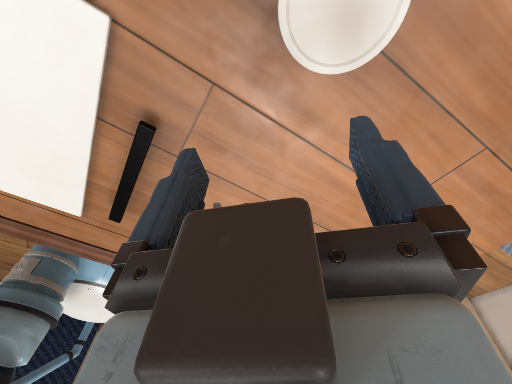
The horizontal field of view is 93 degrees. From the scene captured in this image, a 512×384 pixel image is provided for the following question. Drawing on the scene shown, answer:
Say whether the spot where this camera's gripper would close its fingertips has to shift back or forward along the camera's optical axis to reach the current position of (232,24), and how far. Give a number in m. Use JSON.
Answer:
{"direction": "forward", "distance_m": 0.078}

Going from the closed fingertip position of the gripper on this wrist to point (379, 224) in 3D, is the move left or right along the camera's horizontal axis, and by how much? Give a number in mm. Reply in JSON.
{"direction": "right", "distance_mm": 45}

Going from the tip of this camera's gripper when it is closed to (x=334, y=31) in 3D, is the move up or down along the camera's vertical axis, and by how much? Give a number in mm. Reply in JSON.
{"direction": "up", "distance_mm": 80}

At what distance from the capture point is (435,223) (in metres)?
0.08

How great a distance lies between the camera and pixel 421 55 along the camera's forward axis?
0.806 feet

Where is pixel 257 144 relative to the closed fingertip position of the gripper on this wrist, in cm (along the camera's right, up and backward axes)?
(-0.8, 3.8, -16.8)

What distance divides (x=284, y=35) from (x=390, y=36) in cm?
6.9

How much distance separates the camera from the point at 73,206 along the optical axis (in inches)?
16.16

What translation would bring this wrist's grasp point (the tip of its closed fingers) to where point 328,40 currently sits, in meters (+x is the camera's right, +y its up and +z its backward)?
(0.038, 0.076, -0.007)

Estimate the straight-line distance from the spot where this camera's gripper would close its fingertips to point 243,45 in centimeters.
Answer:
15.4

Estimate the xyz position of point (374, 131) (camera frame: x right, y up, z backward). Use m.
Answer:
(0.060, 0.031, -0.122)

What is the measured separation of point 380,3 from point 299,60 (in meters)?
0.06

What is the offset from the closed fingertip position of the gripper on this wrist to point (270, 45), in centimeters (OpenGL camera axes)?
(0.4, 12.3, -8.9)

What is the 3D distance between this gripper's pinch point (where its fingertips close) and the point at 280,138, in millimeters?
168

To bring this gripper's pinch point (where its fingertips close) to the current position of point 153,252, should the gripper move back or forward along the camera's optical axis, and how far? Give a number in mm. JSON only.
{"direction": "back", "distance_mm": 73}

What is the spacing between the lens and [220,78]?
268 millimetres

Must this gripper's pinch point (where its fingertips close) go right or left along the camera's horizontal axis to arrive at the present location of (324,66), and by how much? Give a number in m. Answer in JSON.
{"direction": "right", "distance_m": 0.038}

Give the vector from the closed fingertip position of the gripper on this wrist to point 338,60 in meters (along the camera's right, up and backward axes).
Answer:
(0.048, 0.067, -0.015)

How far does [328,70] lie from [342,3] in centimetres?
3.8

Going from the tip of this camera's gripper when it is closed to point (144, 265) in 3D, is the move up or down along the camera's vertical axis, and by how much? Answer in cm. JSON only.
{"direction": "down", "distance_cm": 5.0}
